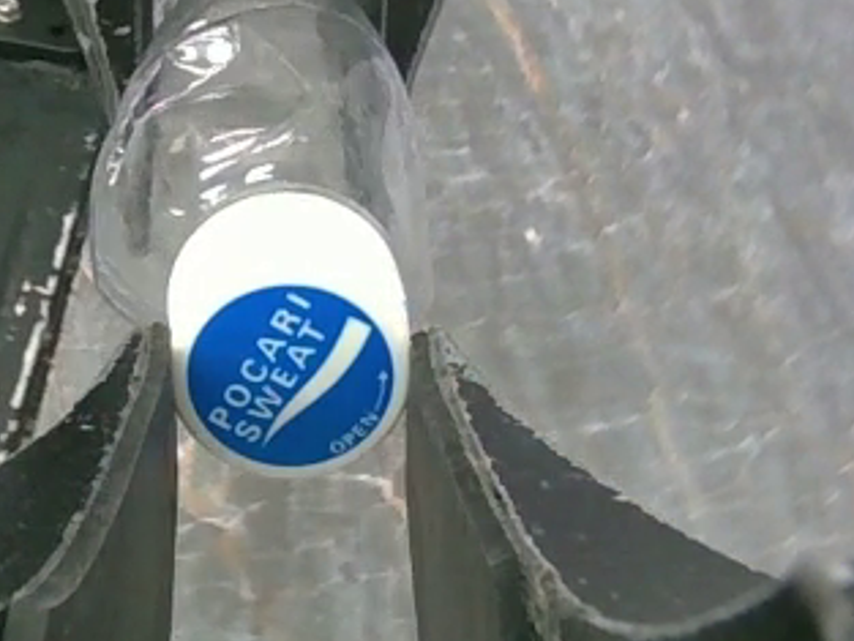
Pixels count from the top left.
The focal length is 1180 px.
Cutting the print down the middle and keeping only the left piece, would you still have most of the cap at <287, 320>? yes
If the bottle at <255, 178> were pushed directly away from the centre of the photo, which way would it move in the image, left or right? left
